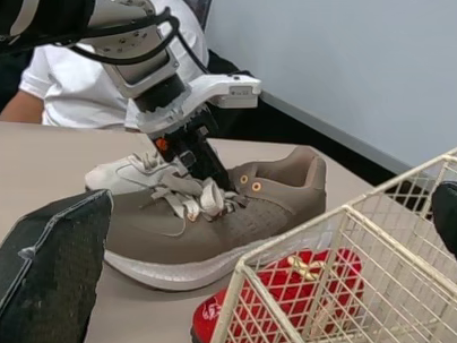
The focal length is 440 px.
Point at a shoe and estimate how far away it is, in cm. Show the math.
Position in the image: (181, 233)
Endpoints: (208, 178), (228, 273)
Span in the image = √((228 - 208)² + (273 - 178)²) = 97 px
Real span ≈ 8.0 cm
Depth = focal length · real span / span in the image = 440 · 8.0 / 97 = 36.3 cm
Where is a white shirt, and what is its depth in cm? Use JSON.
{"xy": [75, 88], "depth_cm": 87.7}
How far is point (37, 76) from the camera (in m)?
0.941
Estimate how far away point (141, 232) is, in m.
0.345
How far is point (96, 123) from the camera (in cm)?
90.1
